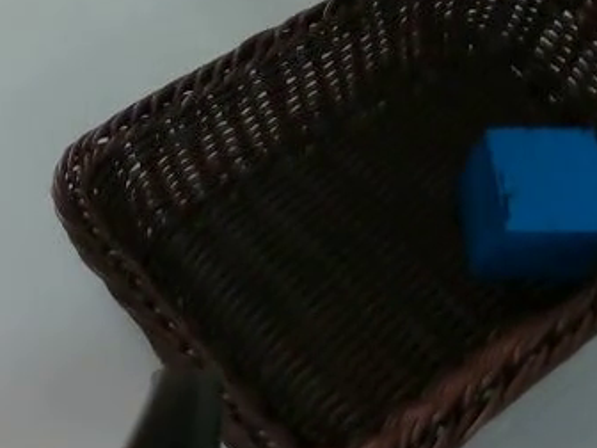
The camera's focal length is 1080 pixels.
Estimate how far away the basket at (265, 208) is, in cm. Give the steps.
True span: about 19.3 cm
Edge pixels: (293, 17), (560, 361)
Span in pixels = sqrt((560 - 293)^2 + (361 - 17)^2) = 435 px
Distance = focal length * true span / span in pixels = 1080 * 19.3 / 435 = 47.9 cm
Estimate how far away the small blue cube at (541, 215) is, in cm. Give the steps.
True span: about 6.8 cm
Edge pixels: (541, 128), (541, 280)
Span in pixels = 280 - 128 = 152 px
Distance = focal length * true span / span in pixels = 1080 * 6.8 / 152 = 48.3 cm
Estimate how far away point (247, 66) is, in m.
0.494
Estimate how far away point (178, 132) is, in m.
0.488
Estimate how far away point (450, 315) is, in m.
0.489
